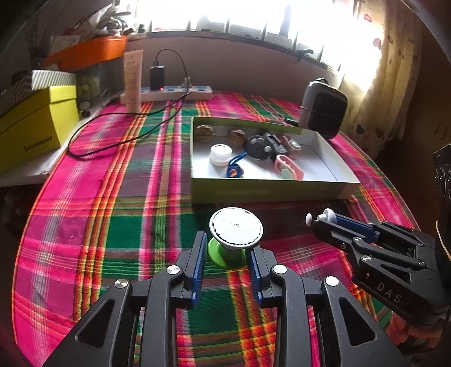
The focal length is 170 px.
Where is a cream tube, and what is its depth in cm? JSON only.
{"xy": [134, 58], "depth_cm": 23.3}
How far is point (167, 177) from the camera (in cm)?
20.0
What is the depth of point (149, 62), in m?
0.441
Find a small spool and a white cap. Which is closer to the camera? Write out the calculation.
Small spool: at (235, 229), depth ≈ 10.3 cm
White cap: at (220, 152), depth ≈ 21.9 cm
Comparison: 10.3 < 21.9
Closer: small spool
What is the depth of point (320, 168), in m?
0.271
